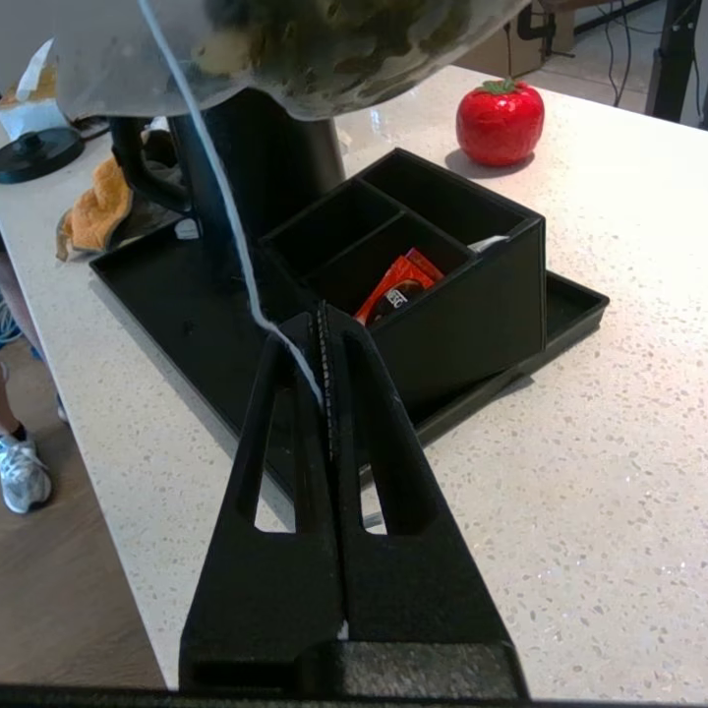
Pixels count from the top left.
- Does the red tomato-shaped jar at pixel (501, 114) measure less than 33 millimetres from side to side? Answer yes or no.
- no
- The red tomato-shaped jar at pixel (501, 114) is how far from the camera? No need to be exact. Don't use digits.
- five hundred fifty-five millimetres
- How far is the black organiser box at pixel (465, 330) from where the picture was taken? No need to be exact. Don't use digits.
- three hundred forty-two millimetres
